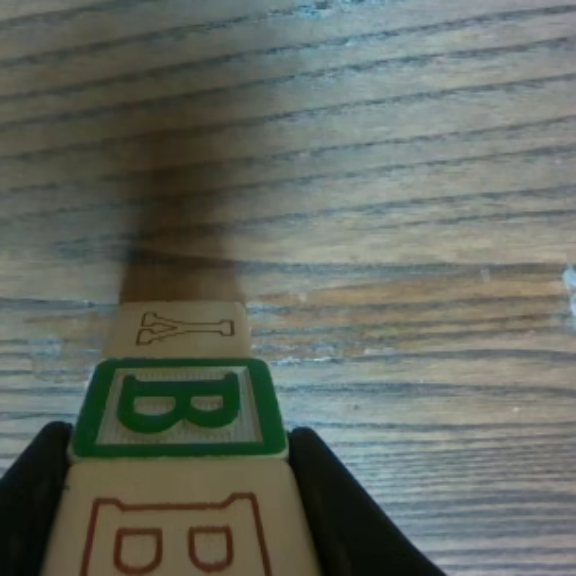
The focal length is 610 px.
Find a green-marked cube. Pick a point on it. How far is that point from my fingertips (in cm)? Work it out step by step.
Where the fingertips would meet: at (197, 458), depth ≈ 9.5 cm
Green-marked cube: at (169, 406), depth ≈ 8.9 cm
Ahead = object depth - fingertip depth = 8.9 - 9.5 = -0.6 cm
Right of the fingertips ≈ -0.4 cm
Down from the fingertips ≈ -1.0 cm
Total distance = sqrt(ahead^2 + right^2 + down^2) = sqrt((-0.6)^2 + (-0.4)^2 + (-1.0)^2) = 1.2 cm
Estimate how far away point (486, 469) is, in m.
0.15
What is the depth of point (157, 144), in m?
0.14
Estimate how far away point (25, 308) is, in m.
0.14
